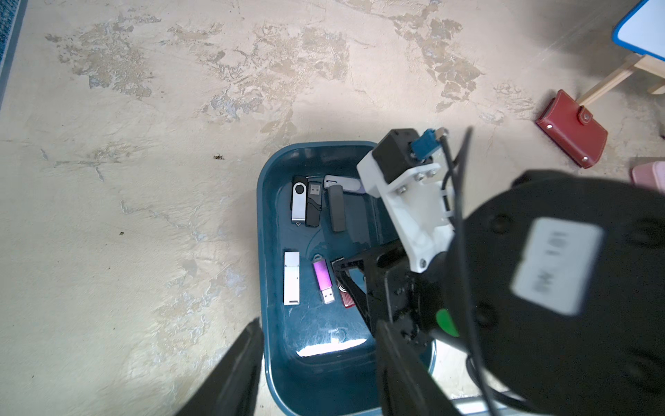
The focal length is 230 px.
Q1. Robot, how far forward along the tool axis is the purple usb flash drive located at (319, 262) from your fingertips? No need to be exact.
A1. 0.16m.

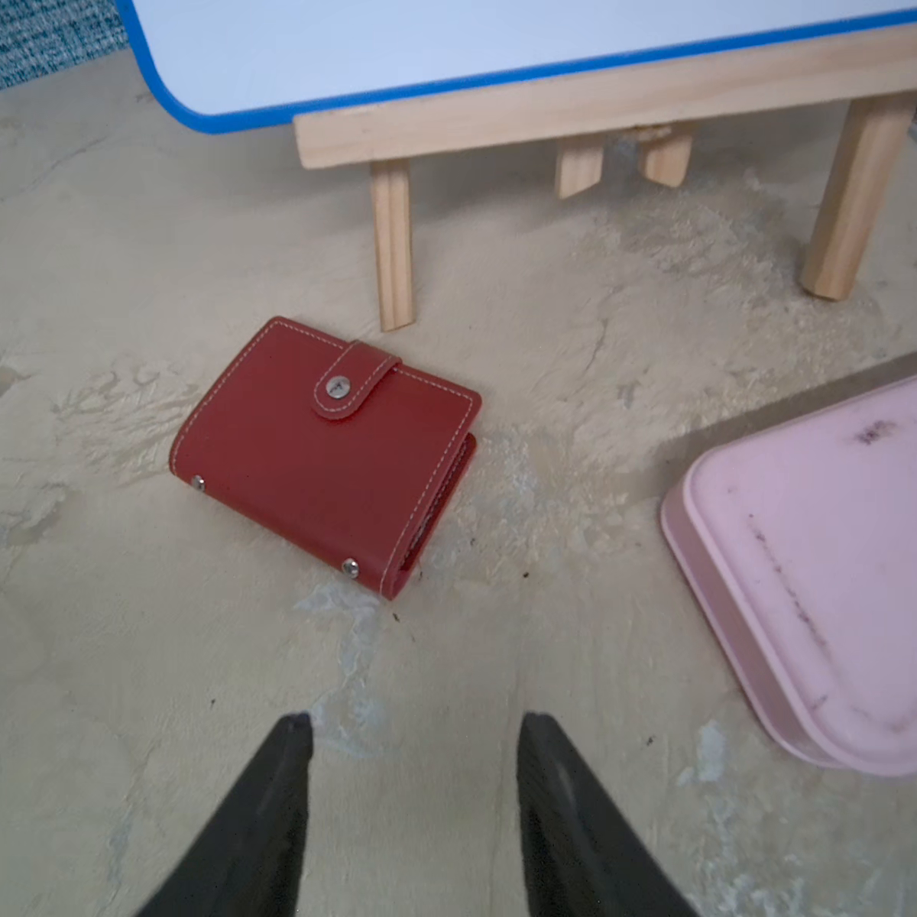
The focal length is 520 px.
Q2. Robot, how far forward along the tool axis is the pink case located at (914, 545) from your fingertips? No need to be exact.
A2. 0.06m.

